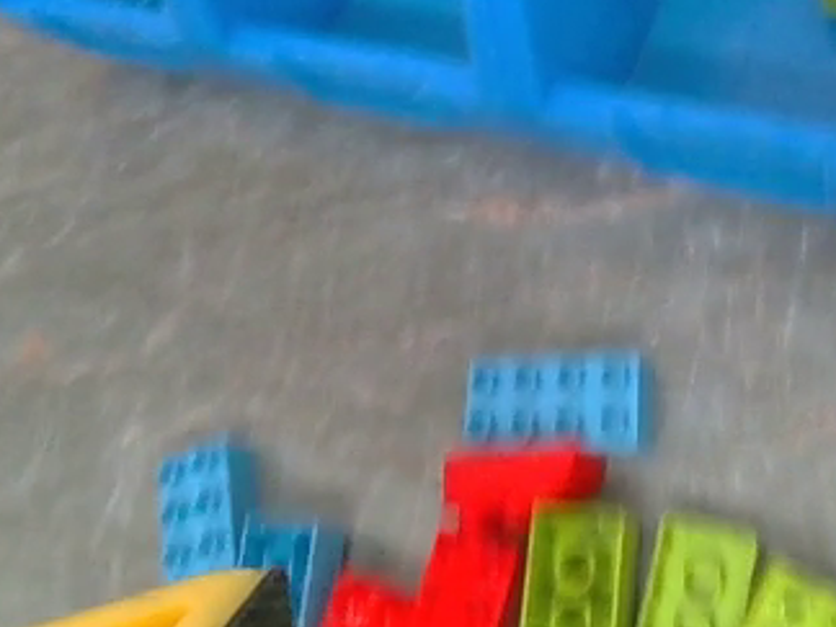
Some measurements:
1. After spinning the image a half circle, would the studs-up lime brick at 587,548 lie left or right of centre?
Left.
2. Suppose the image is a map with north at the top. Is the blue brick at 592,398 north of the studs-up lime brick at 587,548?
Yes.
